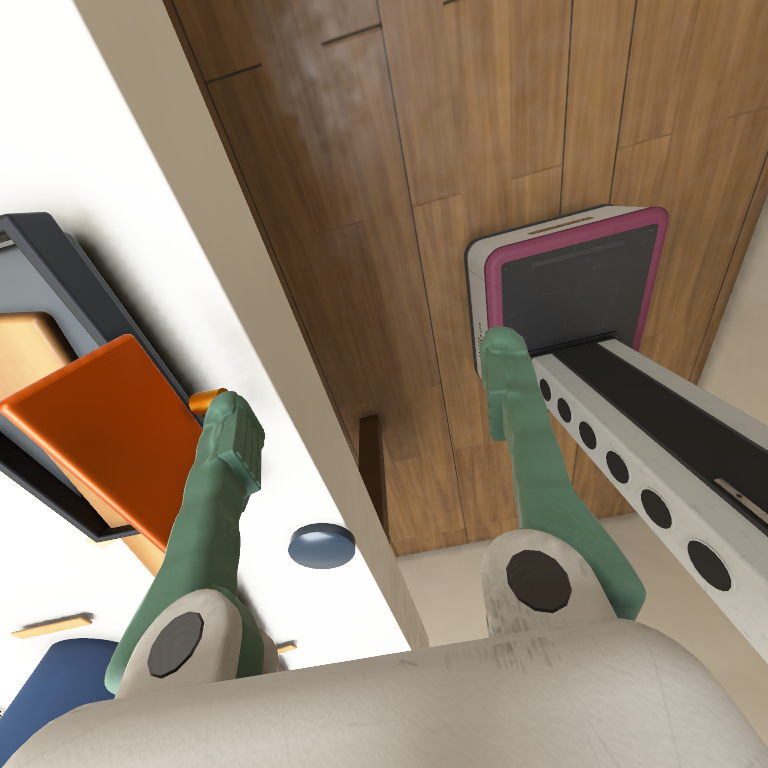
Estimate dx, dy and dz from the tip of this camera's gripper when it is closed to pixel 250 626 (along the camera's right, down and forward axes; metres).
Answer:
(-0.020, 0.050, -0.072)

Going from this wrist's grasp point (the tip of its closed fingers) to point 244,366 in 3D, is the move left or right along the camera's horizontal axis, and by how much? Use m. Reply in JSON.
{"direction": "left", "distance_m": 0.081}

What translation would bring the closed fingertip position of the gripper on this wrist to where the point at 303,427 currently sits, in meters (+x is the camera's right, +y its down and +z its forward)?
(-0.055, 0.033, 0.102)

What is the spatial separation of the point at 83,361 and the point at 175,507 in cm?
7.3

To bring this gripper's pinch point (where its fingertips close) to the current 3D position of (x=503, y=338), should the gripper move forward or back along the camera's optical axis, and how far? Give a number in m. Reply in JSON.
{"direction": "back", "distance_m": 0.022}

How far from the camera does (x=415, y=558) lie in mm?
1641

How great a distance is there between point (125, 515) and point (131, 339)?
7.4 centimetres

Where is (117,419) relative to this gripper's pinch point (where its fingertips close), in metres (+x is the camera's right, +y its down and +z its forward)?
(-0.100, 0.013, -0.012)

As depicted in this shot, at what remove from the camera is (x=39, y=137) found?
131 mm

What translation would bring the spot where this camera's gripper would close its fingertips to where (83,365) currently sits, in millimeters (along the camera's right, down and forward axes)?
(-105, -8, -21)

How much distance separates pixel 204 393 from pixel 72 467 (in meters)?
0.059

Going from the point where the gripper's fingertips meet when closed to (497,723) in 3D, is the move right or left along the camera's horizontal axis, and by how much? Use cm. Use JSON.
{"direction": "right", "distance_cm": 2.0}

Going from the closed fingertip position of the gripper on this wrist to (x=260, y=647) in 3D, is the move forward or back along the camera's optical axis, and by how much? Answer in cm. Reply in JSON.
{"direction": "back", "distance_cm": 7.2}

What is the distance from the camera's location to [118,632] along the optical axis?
376mm

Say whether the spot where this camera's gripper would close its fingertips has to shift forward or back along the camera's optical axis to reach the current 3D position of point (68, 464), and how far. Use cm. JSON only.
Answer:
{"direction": "back", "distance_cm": 3.0}

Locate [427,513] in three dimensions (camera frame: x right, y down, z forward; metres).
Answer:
(0.212, 0.633, 1.482)

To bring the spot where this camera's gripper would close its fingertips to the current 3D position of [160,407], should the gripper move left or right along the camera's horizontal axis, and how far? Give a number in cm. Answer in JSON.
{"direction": "left", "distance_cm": 9.7}

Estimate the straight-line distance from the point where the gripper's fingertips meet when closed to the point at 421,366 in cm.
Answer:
92.5

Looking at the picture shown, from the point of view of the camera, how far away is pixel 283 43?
0.628m

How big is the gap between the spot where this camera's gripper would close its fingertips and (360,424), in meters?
0.996
